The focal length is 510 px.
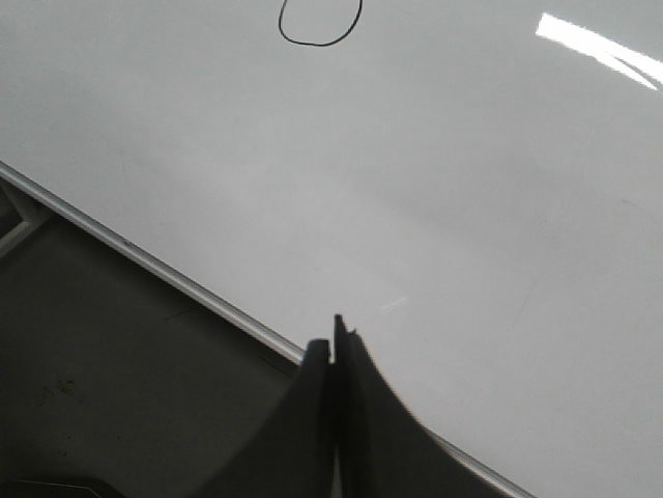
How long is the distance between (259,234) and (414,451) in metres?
0.397

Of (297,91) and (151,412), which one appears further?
(151,412)

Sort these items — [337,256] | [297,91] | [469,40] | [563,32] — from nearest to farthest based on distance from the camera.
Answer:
[563,32] → [469,40] → [297,91] → [337,256]

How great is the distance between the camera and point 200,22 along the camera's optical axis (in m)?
0.420

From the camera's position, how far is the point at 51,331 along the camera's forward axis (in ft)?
3.969

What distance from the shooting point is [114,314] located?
123.8cm

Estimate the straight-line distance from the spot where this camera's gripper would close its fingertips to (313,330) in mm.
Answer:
355

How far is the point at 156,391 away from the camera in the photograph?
115.1 cm

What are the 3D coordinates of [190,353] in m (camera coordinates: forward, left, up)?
(1.201, 0.324, -0.272)

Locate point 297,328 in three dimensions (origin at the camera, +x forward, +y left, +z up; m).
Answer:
(0.473, 0.028, -0.085)

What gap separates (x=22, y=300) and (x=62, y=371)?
224mm

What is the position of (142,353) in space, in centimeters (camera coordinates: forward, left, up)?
(119.4, 43.3, -27.0)

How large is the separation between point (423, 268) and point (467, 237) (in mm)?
44

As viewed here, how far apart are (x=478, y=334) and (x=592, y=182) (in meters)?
0.141

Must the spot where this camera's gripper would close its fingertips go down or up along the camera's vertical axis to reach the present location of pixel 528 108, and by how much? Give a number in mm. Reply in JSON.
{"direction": "up", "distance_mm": 117}

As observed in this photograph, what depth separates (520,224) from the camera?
0.364 metres

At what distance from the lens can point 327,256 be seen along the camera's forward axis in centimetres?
43.7

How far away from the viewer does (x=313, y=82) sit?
0.396m

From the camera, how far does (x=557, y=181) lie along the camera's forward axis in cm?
34.6

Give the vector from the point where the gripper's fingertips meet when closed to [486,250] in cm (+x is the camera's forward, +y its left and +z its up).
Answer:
(26.3, -11.4, 2.2)

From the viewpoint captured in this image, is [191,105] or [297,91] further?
[191,105]

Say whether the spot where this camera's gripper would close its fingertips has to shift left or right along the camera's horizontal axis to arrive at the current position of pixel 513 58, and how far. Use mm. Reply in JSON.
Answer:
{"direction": "right", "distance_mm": 117}

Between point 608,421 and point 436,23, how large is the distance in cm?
31.3

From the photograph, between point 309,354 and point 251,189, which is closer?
point 309,354

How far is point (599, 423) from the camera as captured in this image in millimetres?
384

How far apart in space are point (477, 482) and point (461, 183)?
326mm

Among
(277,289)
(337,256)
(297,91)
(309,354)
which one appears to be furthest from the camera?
(277,289)
